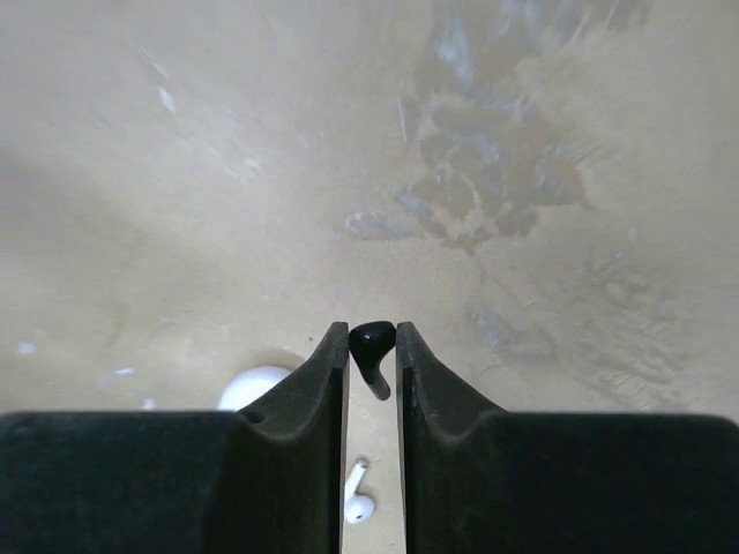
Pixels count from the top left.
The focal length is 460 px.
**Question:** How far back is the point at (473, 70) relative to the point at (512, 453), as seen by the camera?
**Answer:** The point at (473, 70) sits 0.178 meters further back.

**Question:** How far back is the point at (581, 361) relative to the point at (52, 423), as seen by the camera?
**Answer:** The point at (581, 361) sits 0.195 meters further back.

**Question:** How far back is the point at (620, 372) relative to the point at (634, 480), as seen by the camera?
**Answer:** The point at (620, 372) sits 0.198 meters further back.

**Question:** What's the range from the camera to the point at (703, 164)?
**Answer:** Maybe 0.214 meters.

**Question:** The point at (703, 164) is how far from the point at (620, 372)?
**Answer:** It comes to 0.108 meters.

